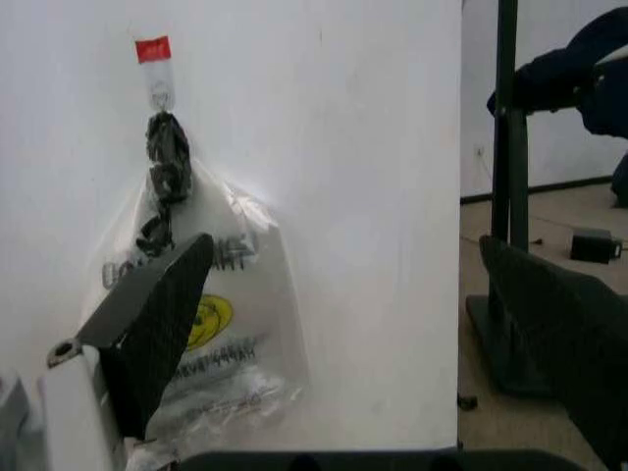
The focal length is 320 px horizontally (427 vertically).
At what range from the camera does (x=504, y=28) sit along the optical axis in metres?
0.947

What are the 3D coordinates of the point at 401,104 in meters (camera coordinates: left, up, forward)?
(-0.159, 0.173, 0.555)

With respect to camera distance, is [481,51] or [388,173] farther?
[481,51]

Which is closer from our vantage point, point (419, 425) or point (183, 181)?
point (183, 181)

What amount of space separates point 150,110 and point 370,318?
46.8 cm

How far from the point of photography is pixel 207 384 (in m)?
0.546

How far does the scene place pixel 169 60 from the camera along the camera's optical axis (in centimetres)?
49.6

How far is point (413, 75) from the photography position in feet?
1.805

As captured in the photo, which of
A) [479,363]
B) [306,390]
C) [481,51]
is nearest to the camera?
[306,390]

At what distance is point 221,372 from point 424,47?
1.806 feet

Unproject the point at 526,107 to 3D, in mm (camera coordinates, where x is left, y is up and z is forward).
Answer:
(-589, 264, 859)

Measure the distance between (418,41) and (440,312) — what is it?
1.244 ft

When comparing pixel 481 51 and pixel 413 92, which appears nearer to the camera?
pixel 413 92

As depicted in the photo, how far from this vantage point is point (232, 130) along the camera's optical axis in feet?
1.720

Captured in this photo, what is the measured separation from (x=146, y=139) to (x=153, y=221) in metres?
0.102

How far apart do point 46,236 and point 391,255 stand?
1.932 feet

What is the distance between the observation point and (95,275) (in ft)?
1.636

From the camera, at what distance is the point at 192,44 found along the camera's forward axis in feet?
1.634

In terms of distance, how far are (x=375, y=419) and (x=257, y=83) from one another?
1.736 feet

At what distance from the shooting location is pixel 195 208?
50.9 cm

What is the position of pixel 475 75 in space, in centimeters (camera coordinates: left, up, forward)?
(-110.1, 81.0, 211.2)

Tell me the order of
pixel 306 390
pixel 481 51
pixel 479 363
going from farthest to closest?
pixel 481 51, pixel 479 363, pixel 306 390

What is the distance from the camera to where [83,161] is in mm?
504
